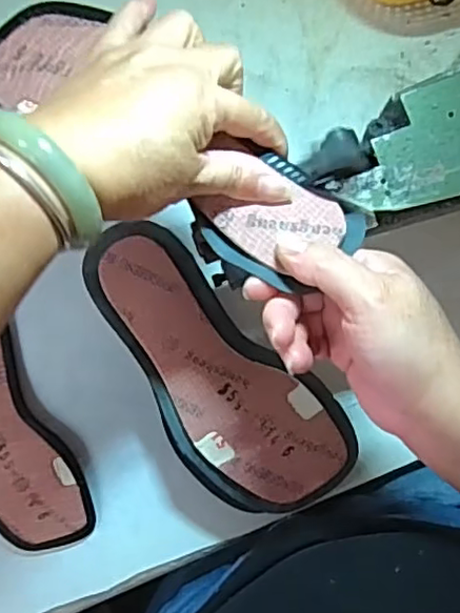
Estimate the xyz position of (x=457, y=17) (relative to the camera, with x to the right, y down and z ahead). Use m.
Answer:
(0.193, -0.245, 0.552)

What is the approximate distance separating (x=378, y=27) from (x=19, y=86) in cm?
32.8

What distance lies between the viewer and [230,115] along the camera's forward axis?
1.043 ft

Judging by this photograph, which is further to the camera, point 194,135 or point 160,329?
point 160,329

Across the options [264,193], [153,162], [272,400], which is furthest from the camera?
[272,400]

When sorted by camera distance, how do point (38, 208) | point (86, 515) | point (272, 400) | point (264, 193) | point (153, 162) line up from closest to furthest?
1. point (38, 208)
2. point (153, 162)
3. point (264, 193)
4. point (272, 400)
5. point (86, 515)

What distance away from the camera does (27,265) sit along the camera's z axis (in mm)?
262

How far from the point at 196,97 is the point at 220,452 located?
0.833ft

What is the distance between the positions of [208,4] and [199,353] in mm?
302

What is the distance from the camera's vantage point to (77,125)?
27.2cm

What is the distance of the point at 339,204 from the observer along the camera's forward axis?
1.136ft

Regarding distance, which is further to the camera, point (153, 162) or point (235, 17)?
point (235, 17)

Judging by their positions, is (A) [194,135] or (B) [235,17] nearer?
(A) [194,135]

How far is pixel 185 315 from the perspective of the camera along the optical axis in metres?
0.474

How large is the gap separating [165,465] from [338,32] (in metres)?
0.393

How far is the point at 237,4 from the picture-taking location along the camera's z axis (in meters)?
0.558

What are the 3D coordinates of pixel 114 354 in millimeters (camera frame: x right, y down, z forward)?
(-97, 42, 549)

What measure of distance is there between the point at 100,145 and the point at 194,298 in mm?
215

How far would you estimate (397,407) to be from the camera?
0.314 metres

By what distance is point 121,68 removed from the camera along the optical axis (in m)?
0.306

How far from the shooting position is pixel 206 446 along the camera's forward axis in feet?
1.506

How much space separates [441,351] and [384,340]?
0.028 meters

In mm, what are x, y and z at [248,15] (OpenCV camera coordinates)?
(17, -246, 558)
